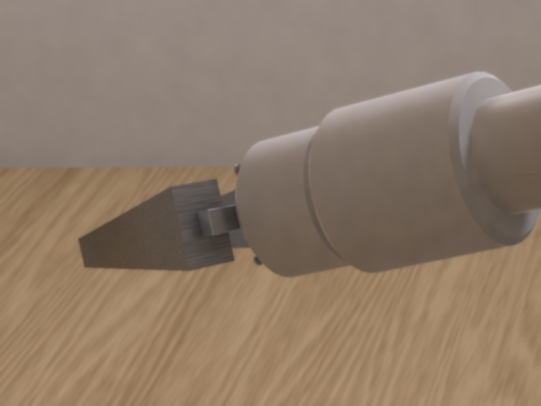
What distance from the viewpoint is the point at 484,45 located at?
299.3cm

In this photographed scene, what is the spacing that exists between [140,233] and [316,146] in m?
0.088

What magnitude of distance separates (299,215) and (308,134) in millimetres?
37

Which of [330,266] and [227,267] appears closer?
[330,266]

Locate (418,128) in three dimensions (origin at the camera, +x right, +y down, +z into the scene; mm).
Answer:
(58, -29, 760)

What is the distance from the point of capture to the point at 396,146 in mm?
764

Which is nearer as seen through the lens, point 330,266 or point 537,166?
point 537,166

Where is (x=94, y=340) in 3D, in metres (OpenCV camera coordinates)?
(-0.236, 0.184, 2.610)

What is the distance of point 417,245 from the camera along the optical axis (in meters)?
0.776

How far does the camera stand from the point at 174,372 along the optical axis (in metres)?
2.533

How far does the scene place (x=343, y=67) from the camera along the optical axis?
301.3 centimetres

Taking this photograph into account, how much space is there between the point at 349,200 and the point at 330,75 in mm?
2252

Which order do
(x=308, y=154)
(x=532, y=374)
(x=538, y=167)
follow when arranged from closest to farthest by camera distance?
(x=538, y=167) → (x=308, y=154) → (x=532, y=374)

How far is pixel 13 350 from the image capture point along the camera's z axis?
2.590 metres

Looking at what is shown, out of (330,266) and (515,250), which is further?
(515,250)

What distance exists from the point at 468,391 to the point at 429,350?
11.0 centimetres

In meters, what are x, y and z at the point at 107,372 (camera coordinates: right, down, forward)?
(-0.212, 0.221, 2.536)

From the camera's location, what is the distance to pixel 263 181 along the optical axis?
809 mm

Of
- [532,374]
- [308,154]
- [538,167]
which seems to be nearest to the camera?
[538,167]

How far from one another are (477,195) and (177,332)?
74.49 inches

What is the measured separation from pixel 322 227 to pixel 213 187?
0.058m

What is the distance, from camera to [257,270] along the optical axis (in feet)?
9.124

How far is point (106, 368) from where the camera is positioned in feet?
8.351
